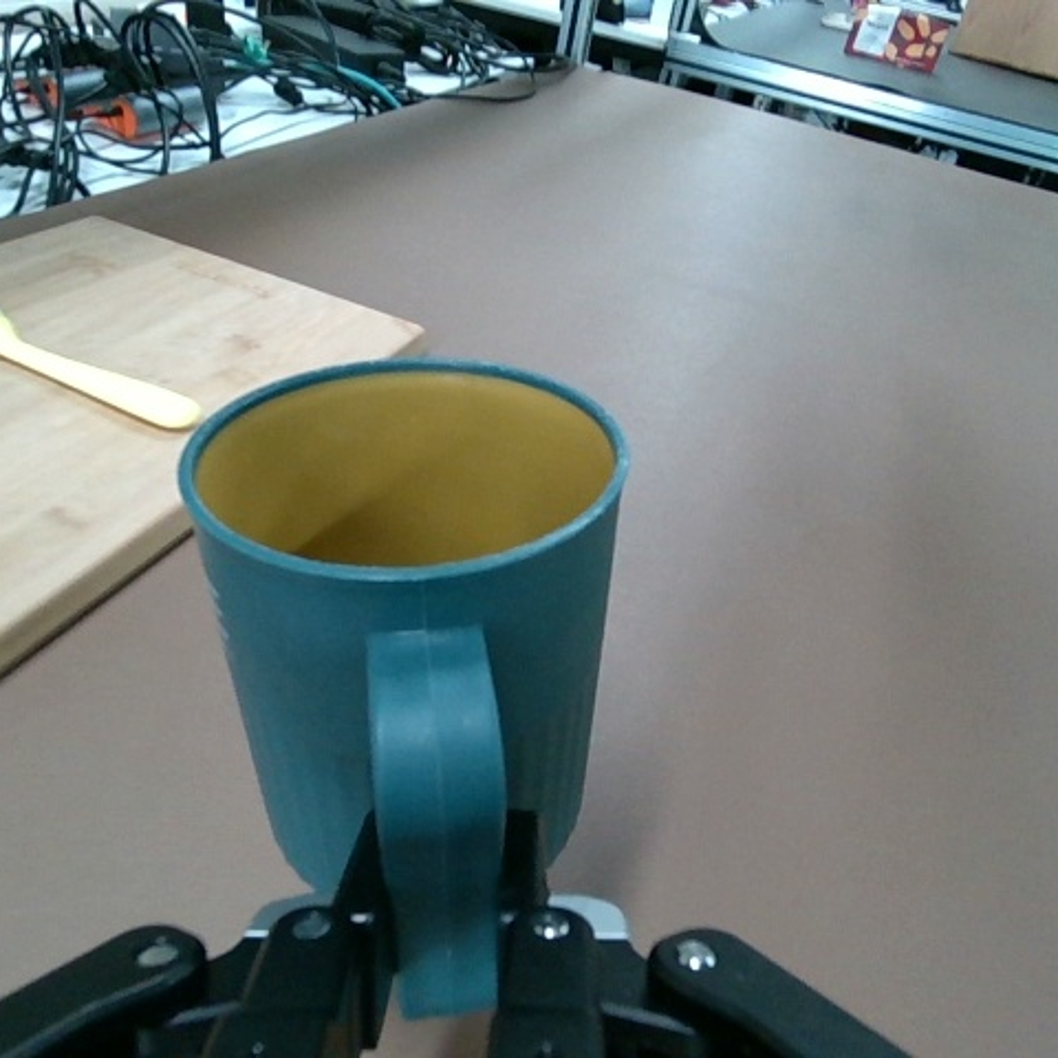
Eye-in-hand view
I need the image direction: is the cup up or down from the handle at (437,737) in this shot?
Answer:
up
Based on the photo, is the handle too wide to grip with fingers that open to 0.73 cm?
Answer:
yes
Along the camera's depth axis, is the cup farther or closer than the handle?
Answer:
farther
